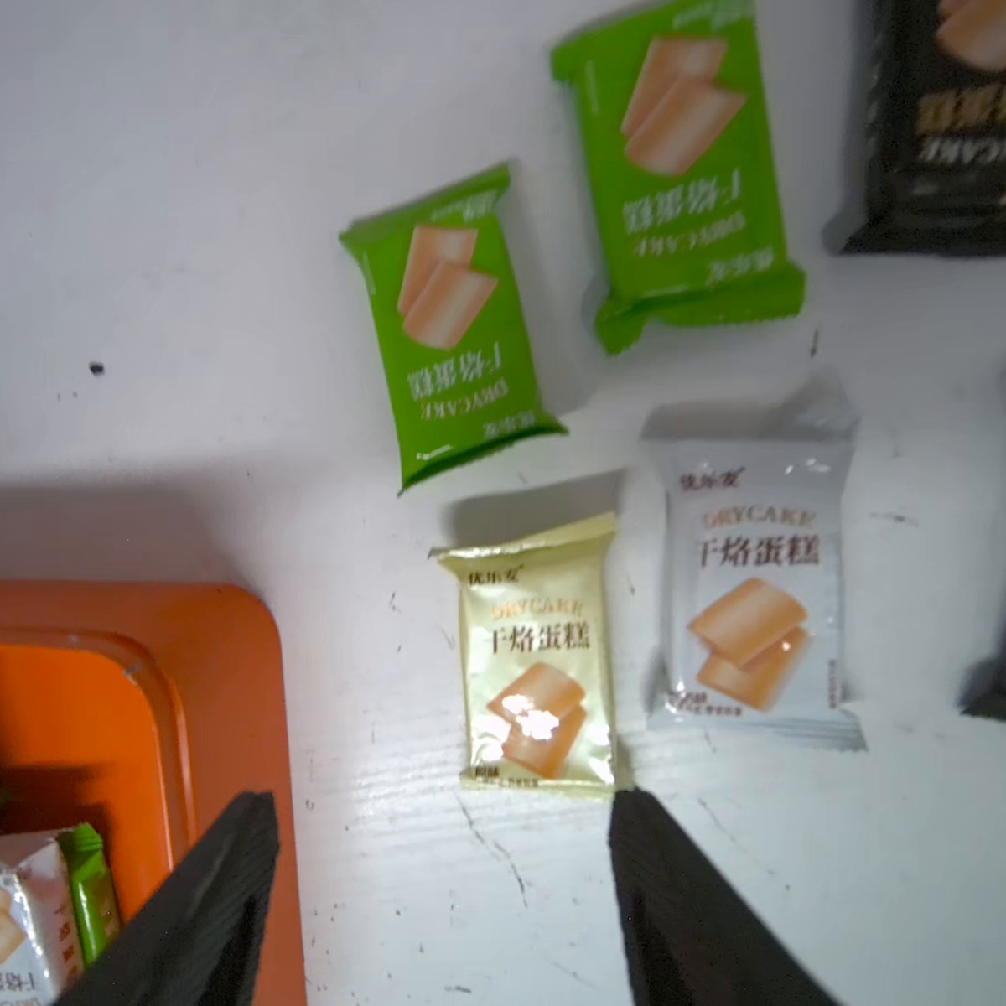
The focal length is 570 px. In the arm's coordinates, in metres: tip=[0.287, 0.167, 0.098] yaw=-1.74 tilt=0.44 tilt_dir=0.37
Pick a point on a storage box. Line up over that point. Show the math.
Storage box: at (232, 663)
Where the gripper would land: (499, 657)
Offset right in the image ≈ -0.081 m
Offset up in the image ≈ -0.004 m
Image right, in the arm's axes = (cos(yaw), sin(yaw)) = (cos(-1.74), sin(-1.74)) = (-0.168, -0.986)
Image up, in the arm's axes = (-sin(yaw), cos(yaw)) = (0.986, -0.168)
Move = offset right × image right + offset up × image up = -0.081 × (-0.168, -0.986) + (-0.004) × (0.986, -0.168) = (0.010, 0.081) m
Target = tip + move = (0.287, 0.167) + (0.010, 0.081) = (0.297, 0.248) m
Length of the move = √(0.010² + 0.081²) = 0.082 m
Lined up already (within 0.02 m)? 0.082 ≥ 0.02, so no
